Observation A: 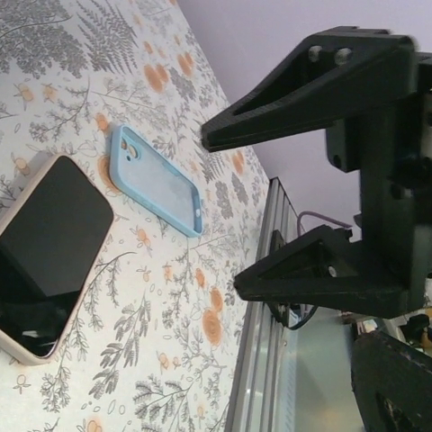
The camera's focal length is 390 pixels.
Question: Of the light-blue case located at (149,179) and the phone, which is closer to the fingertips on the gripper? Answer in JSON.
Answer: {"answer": "phone"}

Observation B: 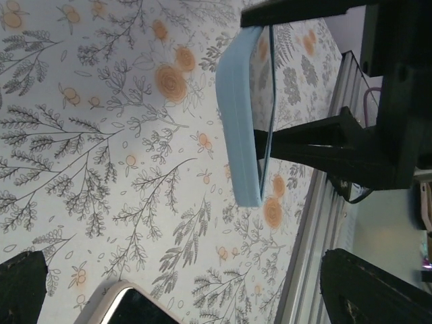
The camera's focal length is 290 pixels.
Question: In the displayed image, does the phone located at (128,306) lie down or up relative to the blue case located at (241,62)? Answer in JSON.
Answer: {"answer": "down"}

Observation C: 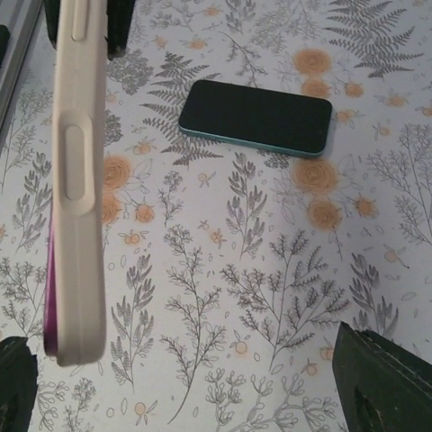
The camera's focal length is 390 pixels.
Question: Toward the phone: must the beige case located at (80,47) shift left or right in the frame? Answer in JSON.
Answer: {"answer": "right"}

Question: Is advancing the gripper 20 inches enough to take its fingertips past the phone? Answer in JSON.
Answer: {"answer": true}

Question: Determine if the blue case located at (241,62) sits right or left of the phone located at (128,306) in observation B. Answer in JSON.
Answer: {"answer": "right"}

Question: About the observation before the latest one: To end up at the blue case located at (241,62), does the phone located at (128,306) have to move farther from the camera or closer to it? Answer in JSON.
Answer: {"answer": "closer"}

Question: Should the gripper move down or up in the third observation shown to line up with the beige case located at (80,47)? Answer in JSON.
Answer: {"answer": "up"}

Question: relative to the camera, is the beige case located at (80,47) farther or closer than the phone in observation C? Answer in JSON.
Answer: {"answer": "closer"}

